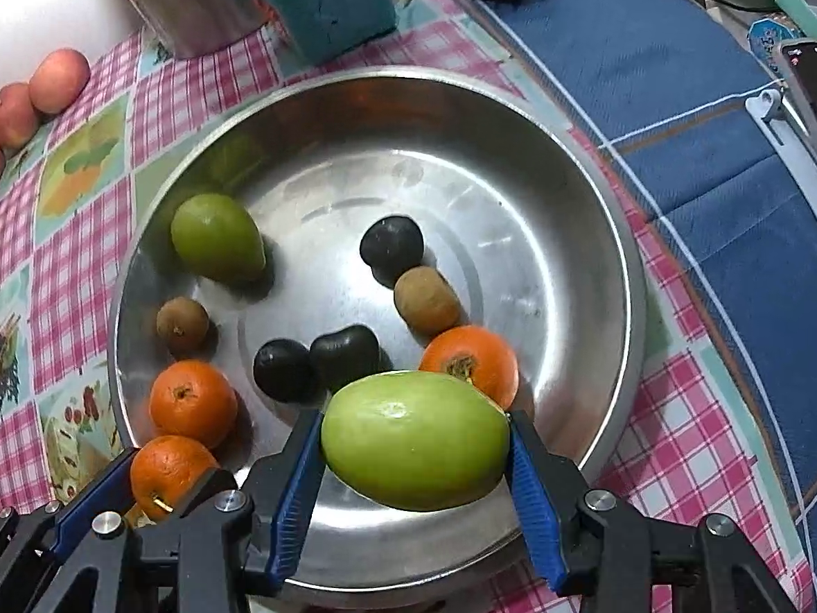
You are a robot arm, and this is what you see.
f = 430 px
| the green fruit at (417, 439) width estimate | 5 centimetres. |
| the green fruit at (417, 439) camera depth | 10 centimetres. |
